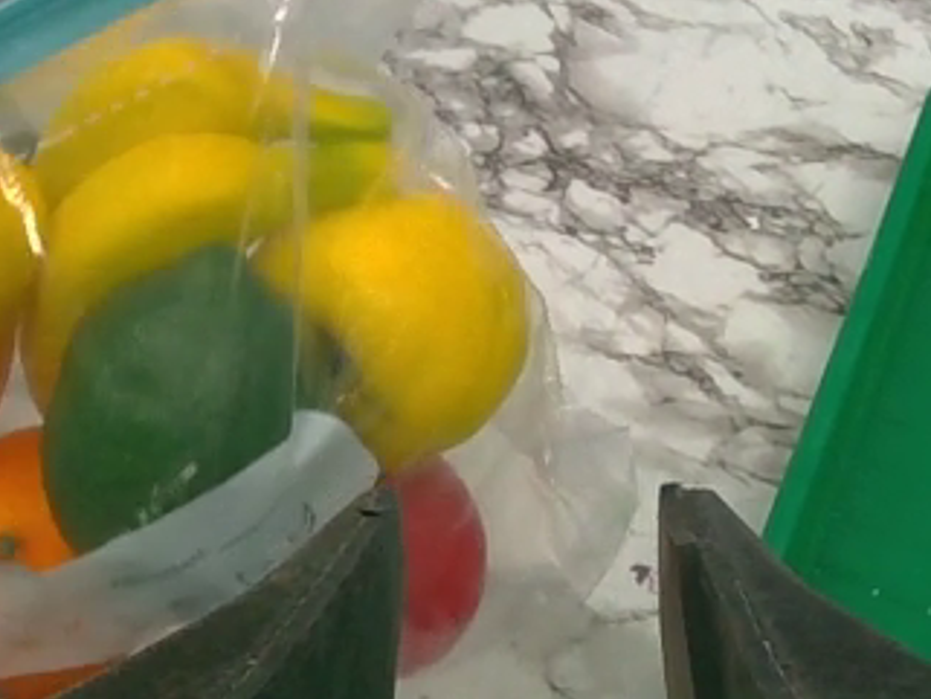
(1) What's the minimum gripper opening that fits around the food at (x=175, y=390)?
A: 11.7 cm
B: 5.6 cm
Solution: B: 5.6 cm
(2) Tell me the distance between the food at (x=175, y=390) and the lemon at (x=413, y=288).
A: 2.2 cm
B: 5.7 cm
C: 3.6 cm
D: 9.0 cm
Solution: B: 5.7 cm
